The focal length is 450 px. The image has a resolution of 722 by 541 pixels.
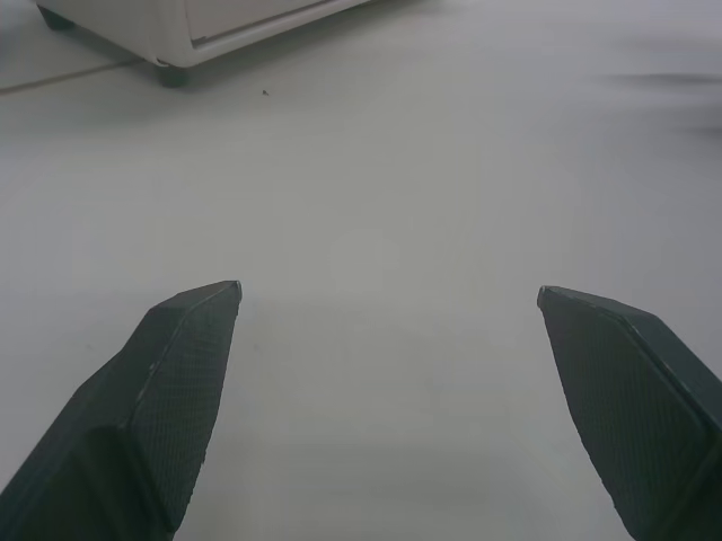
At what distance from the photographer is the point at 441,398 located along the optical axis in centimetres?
11.7

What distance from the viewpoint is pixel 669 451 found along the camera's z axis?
61 millimetres

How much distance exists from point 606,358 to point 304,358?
77 millimetres

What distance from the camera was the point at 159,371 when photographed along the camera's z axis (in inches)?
2.50

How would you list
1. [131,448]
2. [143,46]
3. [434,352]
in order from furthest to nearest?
1. [143,46]
2. [434,352]
3. [131,448]

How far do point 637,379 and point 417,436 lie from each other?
0.182 feet

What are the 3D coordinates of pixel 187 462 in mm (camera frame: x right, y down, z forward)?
(-28, 31, 72)

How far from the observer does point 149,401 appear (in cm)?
6.1

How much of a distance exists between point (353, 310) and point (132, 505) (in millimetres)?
87

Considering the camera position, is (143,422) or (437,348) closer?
(143,422)

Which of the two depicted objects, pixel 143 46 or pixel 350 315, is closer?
pixel 350 315

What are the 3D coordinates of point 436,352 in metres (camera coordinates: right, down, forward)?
(0.022, 0.023, 0.130)

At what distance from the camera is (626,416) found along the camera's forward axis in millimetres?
69

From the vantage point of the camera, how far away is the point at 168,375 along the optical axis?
0.066 m

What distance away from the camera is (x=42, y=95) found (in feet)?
0.763

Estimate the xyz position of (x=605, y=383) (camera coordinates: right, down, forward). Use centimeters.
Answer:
(4.1, 1.9, 7.4)

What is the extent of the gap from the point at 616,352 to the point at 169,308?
0.244ft

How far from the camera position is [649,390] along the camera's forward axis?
2.54 inches

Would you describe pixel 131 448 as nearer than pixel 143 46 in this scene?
Yes

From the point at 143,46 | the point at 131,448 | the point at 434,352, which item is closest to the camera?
the point at 131,448

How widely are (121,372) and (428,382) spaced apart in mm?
81

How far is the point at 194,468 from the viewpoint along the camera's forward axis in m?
0.074

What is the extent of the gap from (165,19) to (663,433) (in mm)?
247
